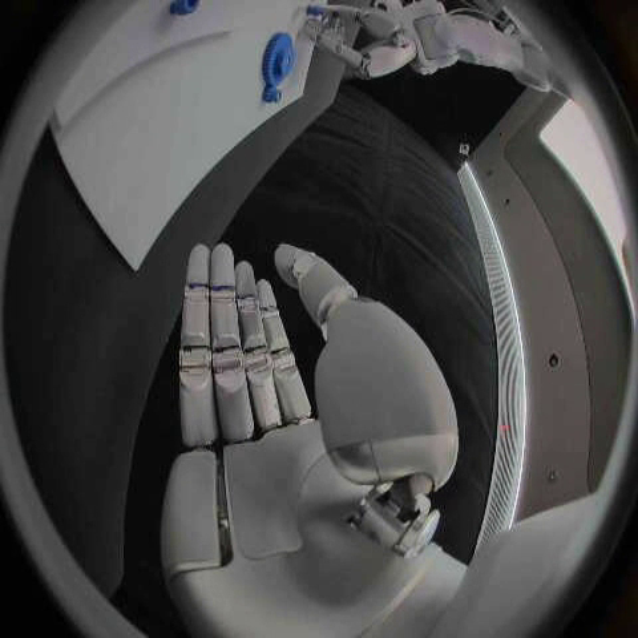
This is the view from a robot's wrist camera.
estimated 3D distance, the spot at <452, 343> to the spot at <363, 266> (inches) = 25.8
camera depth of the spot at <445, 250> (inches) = 42.1
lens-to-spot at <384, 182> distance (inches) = 42.5
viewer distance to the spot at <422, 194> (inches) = 46.9
